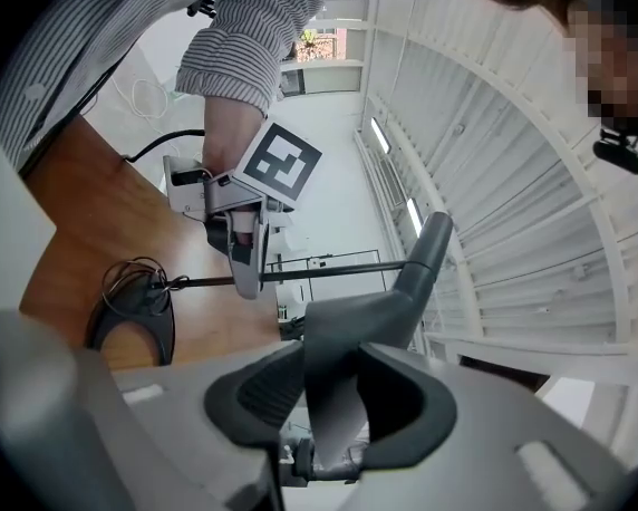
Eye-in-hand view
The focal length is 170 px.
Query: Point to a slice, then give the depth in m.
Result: slice not found
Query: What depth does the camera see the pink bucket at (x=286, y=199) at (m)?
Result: not in frame
